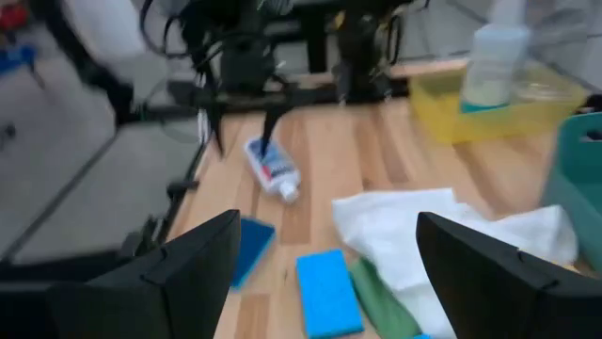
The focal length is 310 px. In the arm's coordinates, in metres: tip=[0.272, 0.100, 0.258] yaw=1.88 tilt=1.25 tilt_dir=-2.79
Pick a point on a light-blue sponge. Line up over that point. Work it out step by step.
Light-blue sponge: pixel (331, 307)
Spot straight below the gripper: below the image
Error right in the image ~ -0.009 m
Error up in the image ~ 0.101 m
Image right, in the arm's axes = (cos(yaw), sin(yaw)) = (cos(1.88), sin(1.88)) = (-0.304, 0.953)
Image up, in the arm's axes = (-sin(yaw), cos(yaw)) = (-0.953, -0.304)
Move = error right * image right + error up * image up = -0.009 * (-0.304, 0.953) + 0.101 * (-0.953, -0.304) = (-0.094, -0.039) m
Goal = tip + move = (0.272, 0.100) + (-0.094, -0.039) = (0.178, 0.061) m
Distance to move = sqrt((-0.094)**2 + (-0.039)**2) = 0.102 m
Already lined up (within 0.02 m)? 0.102 >= 0.02, so no
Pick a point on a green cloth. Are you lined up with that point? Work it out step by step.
Green cloth: pixel (391, 319)
Spot straight below the gripper: below the image
Error right in the image ~ 0.059 m
Error up in the image ~ 0.089 m
Image right, in the arm's axes = (cos(yaw), sin(yaw)) = (cos(1.88), sin(1.88)) = (-0.304, 0.953)
Image up, in the arm's axes = (-sin(yaw), cos(yaw)) = (-0.953, -0.304)
Move = error right * image right + error up * image up = 0.059 * (-0.304, 0.953) + 0.089 * (-0.953, -0.304) = (-0.103, 0.029) m
Goal = tip + move = (0.272, 0.100) + (-0.103, 0.029) = (0.169, 0.129) m
Distance to move = sqrt((-0.103)**2 + 0.029**2) = 0.107 m
Lined up (within 0.02 m)? 0.107 >= 0.02, so no
